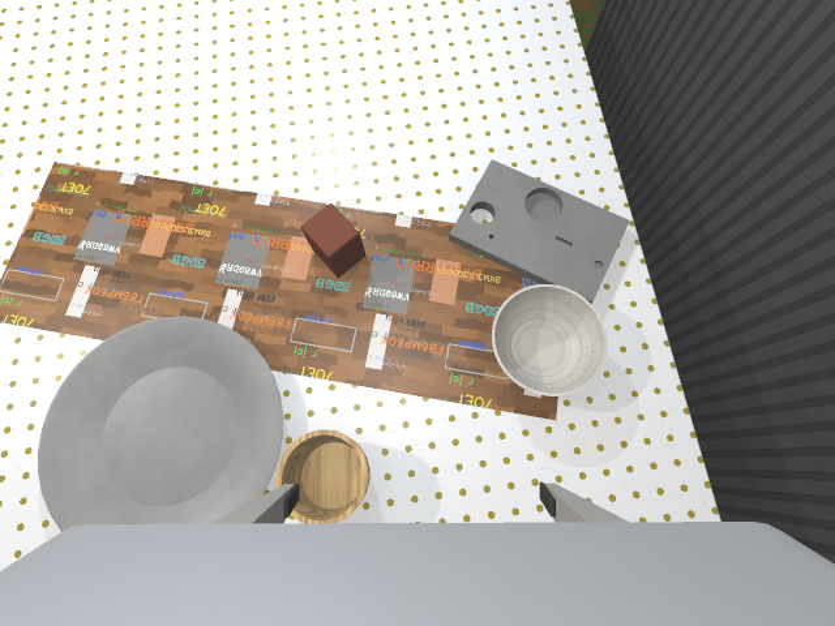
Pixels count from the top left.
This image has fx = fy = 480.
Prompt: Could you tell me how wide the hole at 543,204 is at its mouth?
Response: 44 millimetres.

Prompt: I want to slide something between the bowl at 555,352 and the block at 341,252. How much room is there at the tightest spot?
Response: 162 millimetres.

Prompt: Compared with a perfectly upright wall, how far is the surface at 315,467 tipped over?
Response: 90°.

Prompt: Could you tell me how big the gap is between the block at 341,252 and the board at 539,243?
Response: 97 millimetres.

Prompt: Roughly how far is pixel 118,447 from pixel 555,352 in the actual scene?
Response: 463 millimetres.

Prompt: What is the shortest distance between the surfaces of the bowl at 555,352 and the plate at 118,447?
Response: 219 millimetres.

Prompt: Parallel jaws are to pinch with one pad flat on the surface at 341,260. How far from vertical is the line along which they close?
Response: 90°.

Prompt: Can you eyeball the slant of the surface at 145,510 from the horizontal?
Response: 17°.

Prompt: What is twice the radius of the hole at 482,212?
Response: 29 millimetres.

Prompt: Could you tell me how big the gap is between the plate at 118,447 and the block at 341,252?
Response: 116 millimetres.

